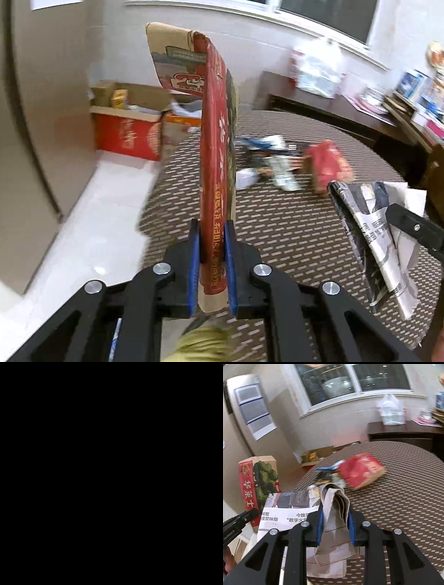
**Question:** What's the depth of the flattened red cardboard carton located at column 216, row 150 in this frame? No need to be exact.
**Answer:** 110 mm

**Question:** What's the depth of the spot at pixel column 343, row 92 in this frame? No need to be exact.
**Answer:** 1155 mm

**Question:** What's the depth of the open red cardboard box located at column 127, row 127 in this frame? No need to be exact.
**Answer:** 1187 mm

**Question:** What's the depth of the spot at pixel column 64, row 146 in this frame? No need to be exact.
**Answer:** 806 mm

